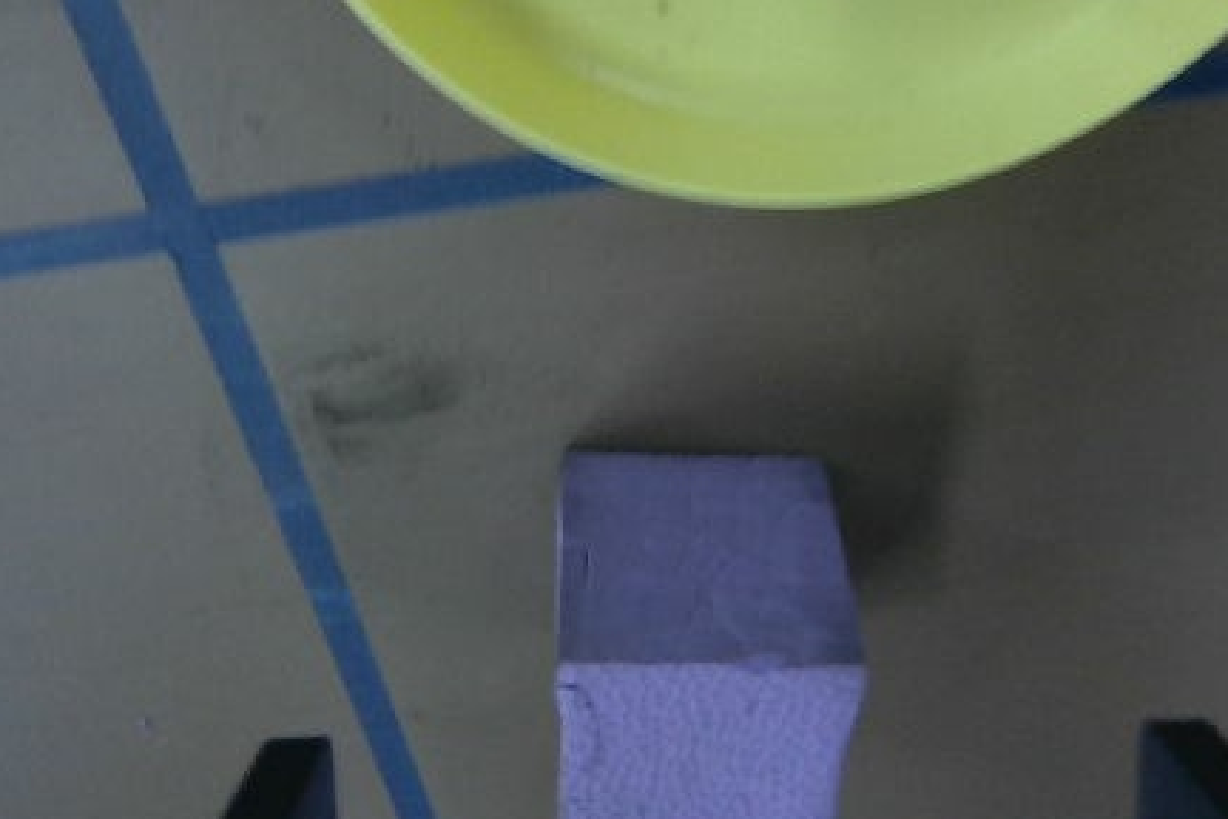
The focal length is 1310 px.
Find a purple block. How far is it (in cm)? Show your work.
Location: (709, 692)
Opposite edges: (558, 655), (862, 655)
Size in pixels = 862 - 558 = 304 px
True size ~ 5.6 cm
Depth = focal length * true size / size in pixels = 1310 * 5.6 / 304 = 24.1 cm
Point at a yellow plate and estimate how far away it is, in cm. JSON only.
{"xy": [854, 15], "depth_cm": 23.6}
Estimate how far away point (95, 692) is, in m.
0.331
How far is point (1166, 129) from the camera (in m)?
0.254
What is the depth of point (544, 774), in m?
0.352
